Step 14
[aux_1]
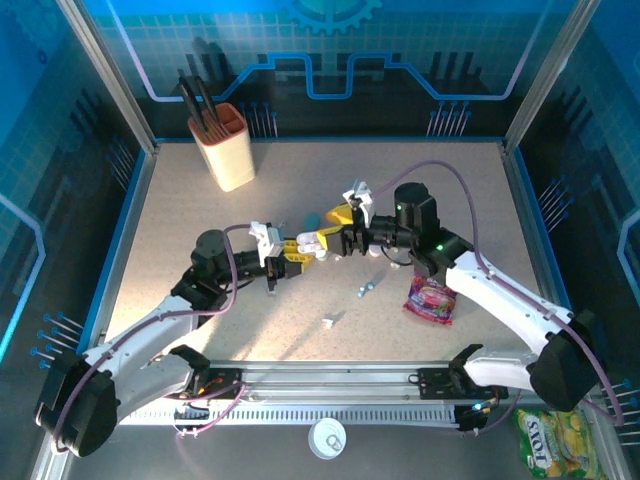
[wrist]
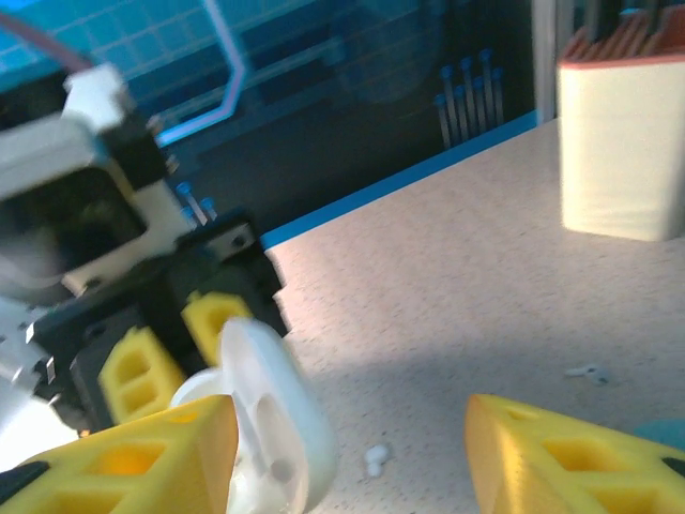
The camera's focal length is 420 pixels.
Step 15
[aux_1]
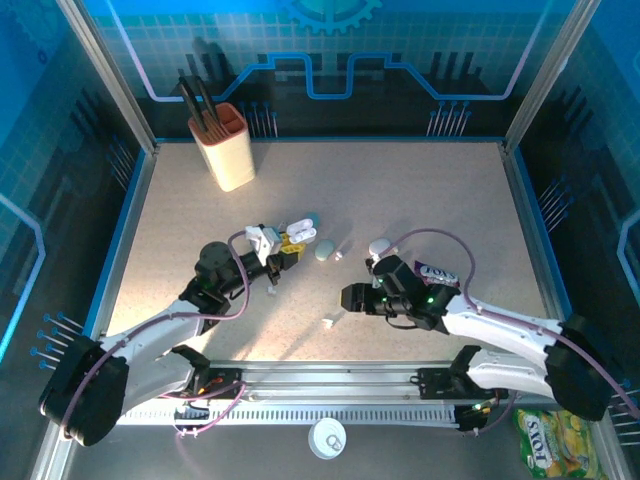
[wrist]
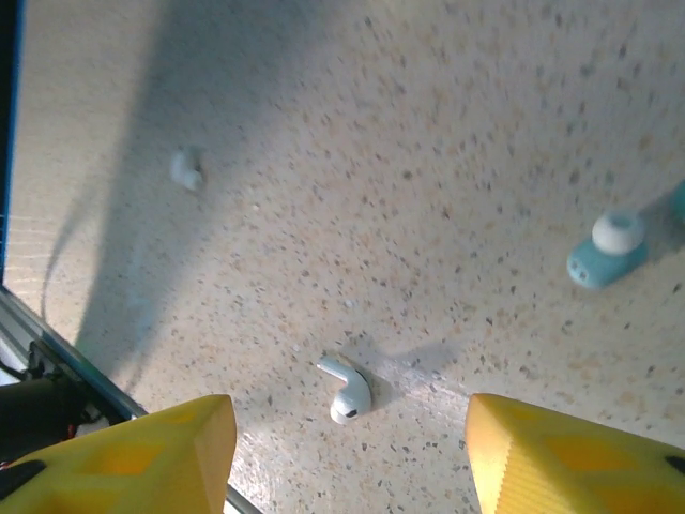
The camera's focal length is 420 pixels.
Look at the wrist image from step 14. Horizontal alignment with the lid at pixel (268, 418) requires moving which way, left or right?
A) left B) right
A) left
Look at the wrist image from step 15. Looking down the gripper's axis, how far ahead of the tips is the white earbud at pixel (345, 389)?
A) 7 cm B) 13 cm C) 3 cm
A) 7 cm
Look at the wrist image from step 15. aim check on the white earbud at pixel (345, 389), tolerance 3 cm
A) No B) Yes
A) No
